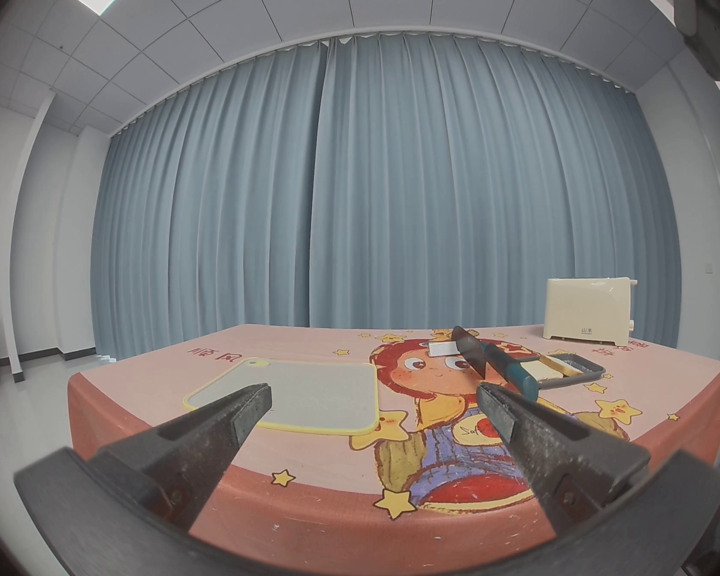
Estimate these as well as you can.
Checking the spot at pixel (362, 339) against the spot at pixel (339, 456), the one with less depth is the spot at pixel (339, 456).
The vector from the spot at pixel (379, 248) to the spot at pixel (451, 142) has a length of 31 in.
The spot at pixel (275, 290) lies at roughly 50 in from the camera.
